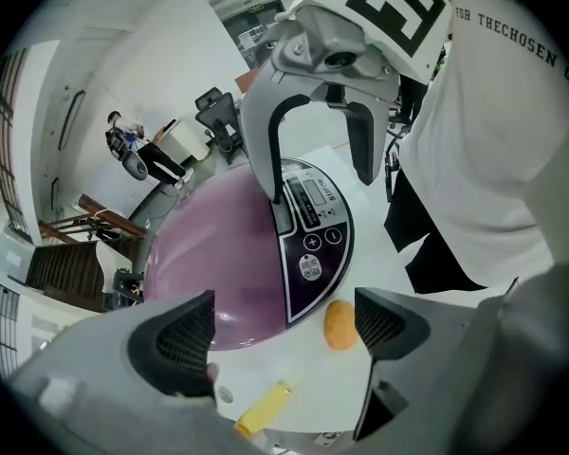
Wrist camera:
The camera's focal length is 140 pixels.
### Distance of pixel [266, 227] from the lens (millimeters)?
About 134 mm

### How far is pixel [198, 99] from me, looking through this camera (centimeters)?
About 110.4 cm

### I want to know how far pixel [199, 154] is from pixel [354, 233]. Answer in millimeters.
About 2707 mm

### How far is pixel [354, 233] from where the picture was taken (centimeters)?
About 12.9 cm

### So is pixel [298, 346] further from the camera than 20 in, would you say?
No

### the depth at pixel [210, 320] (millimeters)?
About 66 mm

